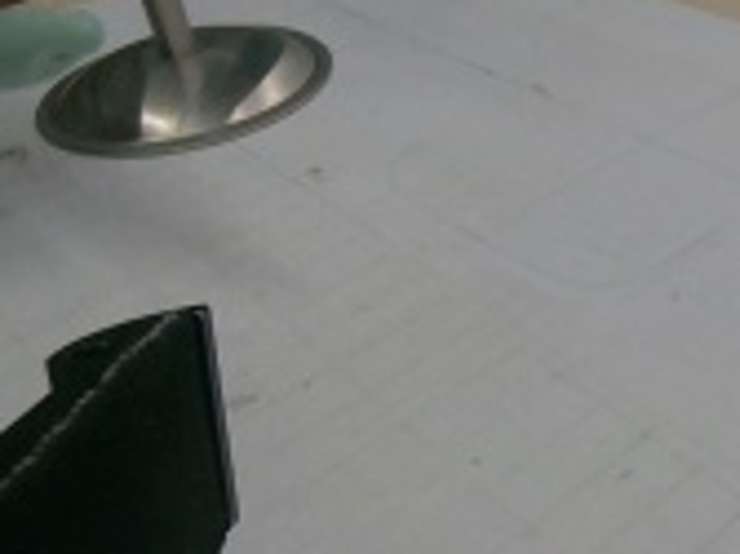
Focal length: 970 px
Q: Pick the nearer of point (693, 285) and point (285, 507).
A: Point (285, 507)
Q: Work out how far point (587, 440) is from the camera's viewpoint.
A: Roughly 0.276 m
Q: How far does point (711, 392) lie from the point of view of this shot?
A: Roughly 0.281 m
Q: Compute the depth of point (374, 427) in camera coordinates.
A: Roughly 0.299 m
